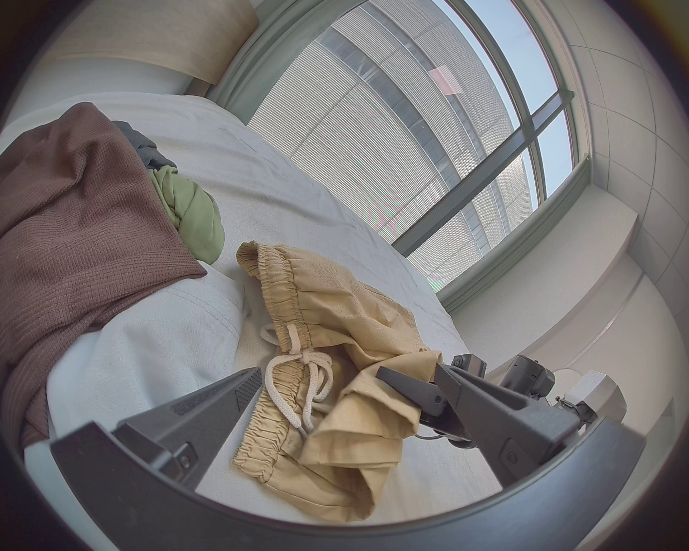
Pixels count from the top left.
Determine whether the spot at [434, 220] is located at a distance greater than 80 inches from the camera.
no
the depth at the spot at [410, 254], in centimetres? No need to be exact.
151 centimetres
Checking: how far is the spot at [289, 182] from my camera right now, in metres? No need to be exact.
0.53 metres
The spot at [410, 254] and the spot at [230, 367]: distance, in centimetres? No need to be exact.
156 centimetres
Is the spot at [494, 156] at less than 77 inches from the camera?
yes
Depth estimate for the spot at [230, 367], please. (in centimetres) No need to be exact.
12 centimetres
